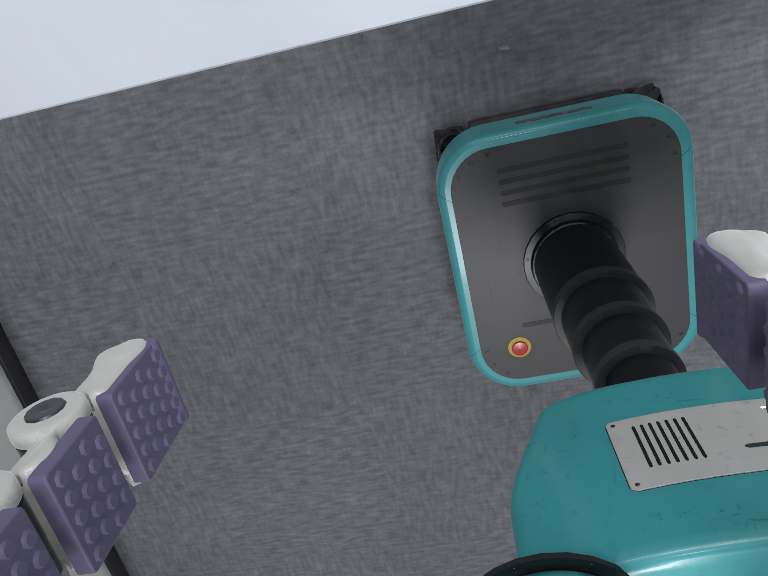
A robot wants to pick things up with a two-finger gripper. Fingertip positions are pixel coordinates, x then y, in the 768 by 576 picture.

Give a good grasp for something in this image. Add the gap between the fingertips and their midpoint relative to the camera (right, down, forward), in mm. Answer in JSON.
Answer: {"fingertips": [[506, 350], [533, 343]], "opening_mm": 56, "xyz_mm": [283, 123, 1406]}

